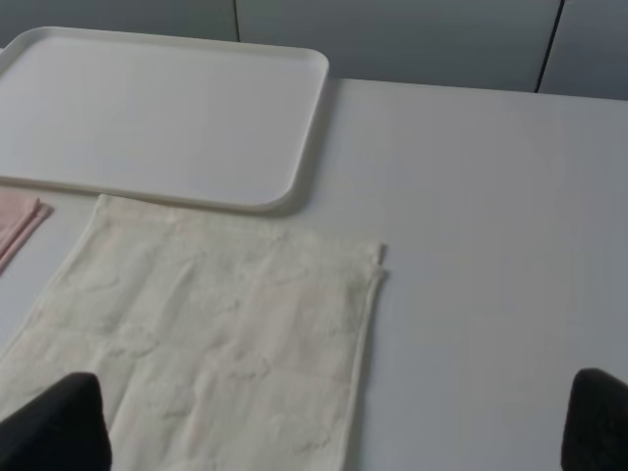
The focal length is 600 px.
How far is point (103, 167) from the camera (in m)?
0.572
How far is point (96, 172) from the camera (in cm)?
56.6
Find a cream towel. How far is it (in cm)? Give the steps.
Location: (217, 335)
Edges: (25, 319), (360, 372)
Apparent size = √((360 − 25)² + (372 − 319)²) = 339 px
Real size ≈ 24.9 cm
Distance = focal length × real size / apparent size = 600 × 24.9 / 339 = 44.1 cm
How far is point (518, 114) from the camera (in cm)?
62.4
